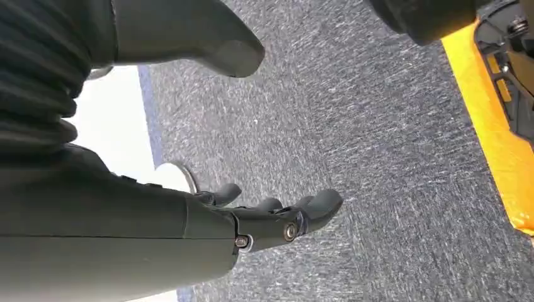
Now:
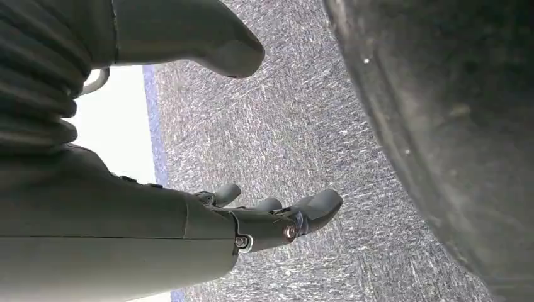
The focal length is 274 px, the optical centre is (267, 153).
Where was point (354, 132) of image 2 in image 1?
[342, 89]
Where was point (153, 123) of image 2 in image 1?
[146, 95]
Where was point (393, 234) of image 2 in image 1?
[378, 183]
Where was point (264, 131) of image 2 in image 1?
[256, 95]
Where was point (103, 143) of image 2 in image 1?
[98, 116]
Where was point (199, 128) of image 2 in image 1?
[192, 97]
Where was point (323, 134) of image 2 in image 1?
[312, 94]
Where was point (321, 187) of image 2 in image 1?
[311, 145]
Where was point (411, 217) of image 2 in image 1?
[395, 166]
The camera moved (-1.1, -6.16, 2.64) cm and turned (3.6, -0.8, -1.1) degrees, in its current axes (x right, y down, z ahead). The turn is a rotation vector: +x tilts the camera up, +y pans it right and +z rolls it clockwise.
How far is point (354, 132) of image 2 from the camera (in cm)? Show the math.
In image 1: (342, 89)
Lens distortion: small
Corrected for the turn = (342, 89) rotated by (-3.6, 0.8, 1.1) degrees = (346, 108)
Disparity in y = 108 − 132 = -24 px
Pixels from centre = 108 − 153 = -45 px
Depth = (focal length × move down − pixels from centre × move ahead) / disparity = (274 × (-6.16) − (-45) × 2.64) / (-24) = (-1687.84 − (-118.8)) / (-24) = -1569.04 / (-24) = 65.4 cm
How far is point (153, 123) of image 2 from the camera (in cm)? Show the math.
In image 1: (146, 95)
Lens distortion: small
Corrected for the turn = (146, 95) rotated by (-3.6, 0.8, 1.1) degrees = (153, 111)
Disparity in y = 111 − 123 = -12 px
Pixels from centre = 111 − 153 = -42 px
Depth = (focal length × move down − pixels from centre × move ahead) / disparity = (274 × (-6.16) − (-42) × 2.64) / (-12) = (-1687.84 − (-110.88)) / (-12) = -1576.96 / (-12) = 131.4 cm
